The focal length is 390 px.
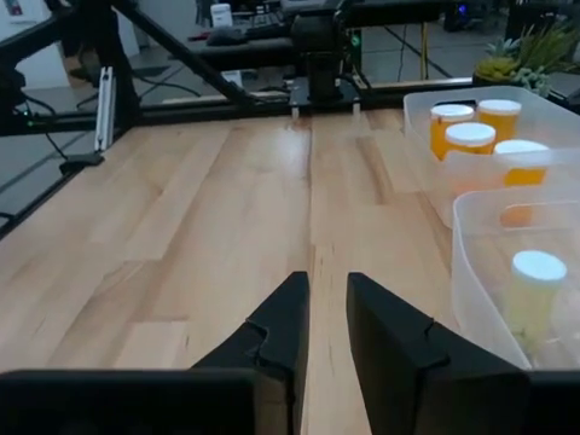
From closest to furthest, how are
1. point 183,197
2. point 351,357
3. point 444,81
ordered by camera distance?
point 351,357
point 183,197
point 444,81

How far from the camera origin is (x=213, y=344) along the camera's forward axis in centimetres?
27.1

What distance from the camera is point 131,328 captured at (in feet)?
0.952

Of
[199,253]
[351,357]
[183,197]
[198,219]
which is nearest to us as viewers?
[351,357]

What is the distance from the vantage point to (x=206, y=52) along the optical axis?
0.669 metres

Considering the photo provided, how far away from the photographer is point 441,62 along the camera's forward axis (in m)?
4.421

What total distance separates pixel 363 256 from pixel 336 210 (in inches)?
3.22

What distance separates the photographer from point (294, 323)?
2.91 inches

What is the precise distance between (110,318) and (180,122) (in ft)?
1.609

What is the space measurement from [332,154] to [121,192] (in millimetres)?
279

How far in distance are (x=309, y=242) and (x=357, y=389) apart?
157mm

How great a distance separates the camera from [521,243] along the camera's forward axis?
33.7cm

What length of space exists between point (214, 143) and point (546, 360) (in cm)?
50.7

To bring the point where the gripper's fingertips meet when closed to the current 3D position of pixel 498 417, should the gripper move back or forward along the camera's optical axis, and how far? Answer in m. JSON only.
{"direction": "back", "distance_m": 0.068}

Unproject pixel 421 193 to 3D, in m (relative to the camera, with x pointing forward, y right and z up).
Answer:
(0.425, 0.142, 0.026)

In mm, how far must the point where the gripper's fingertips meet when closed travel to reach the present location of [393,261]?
237

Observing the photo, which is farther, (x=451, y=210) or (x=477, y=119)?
(x=477, y=119)

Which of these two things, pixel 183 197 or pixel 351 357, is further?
pixel 183 197

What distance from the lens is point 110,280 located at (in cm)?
34.0

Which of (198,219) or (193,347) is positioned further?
(198,219)

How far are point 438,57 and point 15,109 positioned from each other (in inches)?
189.23

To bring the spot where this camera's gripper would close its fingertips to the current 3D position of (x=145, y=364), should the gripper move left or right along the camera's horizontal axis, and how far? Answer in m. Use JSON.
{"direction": "left", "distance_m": 0.108}

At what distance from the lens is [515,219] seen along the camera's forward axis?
0.999 feet

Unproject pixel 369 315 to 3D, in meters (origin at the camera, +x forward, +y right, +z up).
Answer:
(0.083, 0.017, -0.021)

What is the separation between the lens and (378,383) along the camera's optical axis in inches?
3.09

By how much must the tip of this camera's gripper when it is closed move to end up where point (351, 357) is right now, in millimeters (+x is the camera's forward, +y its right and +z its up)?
(145, 28, -72)

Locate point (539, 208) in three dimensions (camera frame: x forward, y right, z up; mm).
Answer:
(305, 196, 7)
